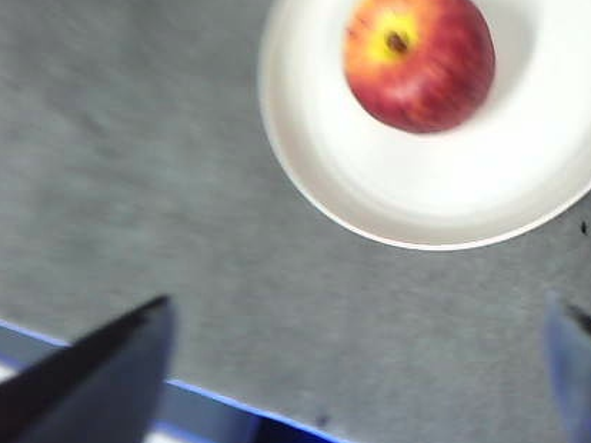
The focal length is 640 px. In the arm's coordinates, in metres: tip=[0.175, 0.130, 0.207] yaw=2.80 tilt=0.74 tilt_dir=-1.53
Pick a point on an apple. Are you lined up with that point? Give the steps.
Apple: pixel (416, 50)
Spot straight below the gripper: (510, 374)
Gap right in the picture ≈ -0.025 m
Gap up in the picture ≈ 0.136 m
Picture right, in the arm's axes = (cos(yaw), sin(yaw)) = (cos(2.80), sin(2.80)) = (-0.942, 0.335)
Picture up, in the arm's axes = (-sin(yaw), cos(yaw)) = (-0.335, -0.942)
Move = gap right × picture right + gap up × picture up = -0.025 × (-0.942, 0.335) + 0.136 × (-0.335, -0.942) = (-0.022, -0.136) m
Goal = tip + move = (0.175, 0.130) + (-0.022, -0.136) = (0.153, -0.006) m
Distance to move = √((-0.022)² + (-0.136)²) = 0.138 m
Lined up (within 0.02 m)? 0.138 ≥ 0.02, so no
